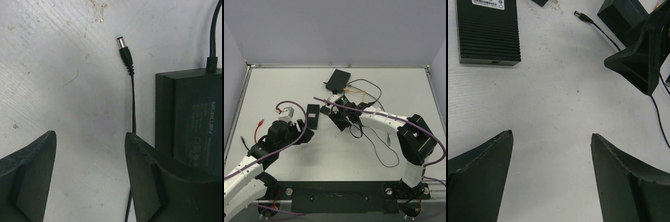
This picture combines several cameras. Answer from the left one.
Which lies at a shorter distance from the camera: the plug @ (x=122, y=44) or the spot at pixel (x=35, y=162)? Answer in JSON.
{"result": "spot at pixel (x=35, y=162)"}
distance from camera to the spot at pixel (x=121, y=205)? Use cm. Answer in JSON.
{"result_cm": 23.7}
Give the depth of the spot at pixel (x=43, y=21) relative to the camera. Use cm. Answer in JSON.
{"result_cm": 16.0}
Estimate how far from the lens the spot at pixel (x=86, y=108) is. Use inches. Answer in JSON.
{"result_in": 7.5}
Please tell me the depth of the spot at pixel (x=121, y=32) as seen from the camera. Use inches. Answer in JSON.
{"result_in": 7.0}
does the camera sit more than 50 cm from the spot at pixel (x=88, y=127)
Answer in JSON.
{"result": false}
